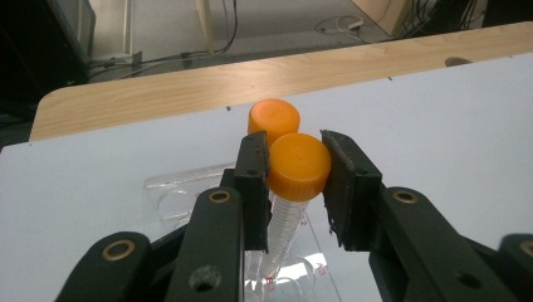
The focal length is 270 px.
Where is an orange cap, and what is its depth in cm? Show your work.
Position in the image: (274, 116)
Opposite edges: (261, 100), (280, 136)
Size in the image = sqrt((280 - 261)^2 + (136 - 100)^2) = 41 px
Real size: about 1.5 cm
Distance from the camera = focal length * real size / size in the image = 270 * 1.5 / 41 = 9.9 cm
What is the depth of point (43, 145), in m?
0.24
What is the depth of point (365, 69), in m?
0.38
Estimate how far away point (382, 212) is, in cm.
7.1
